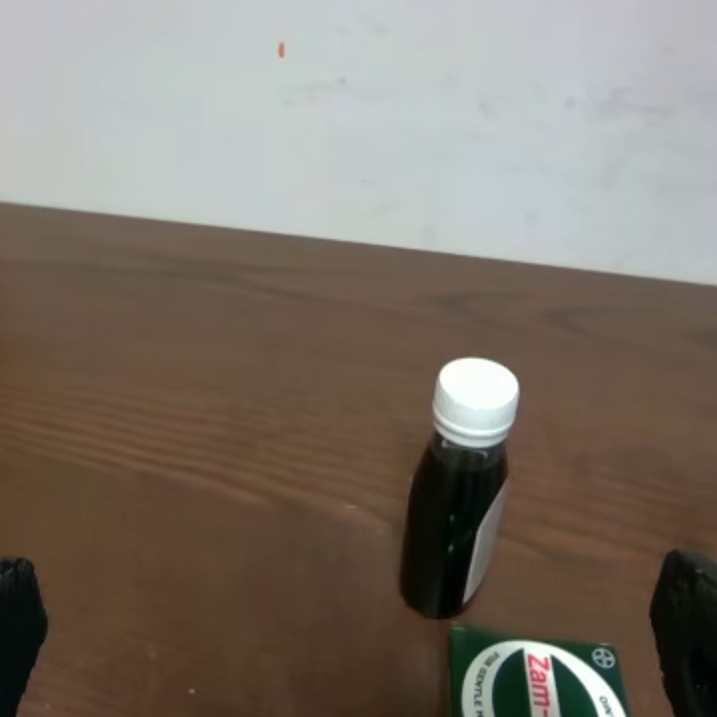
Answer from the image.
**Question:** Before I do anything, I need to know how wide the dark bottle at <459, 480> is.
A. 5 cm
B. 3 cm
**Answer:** B

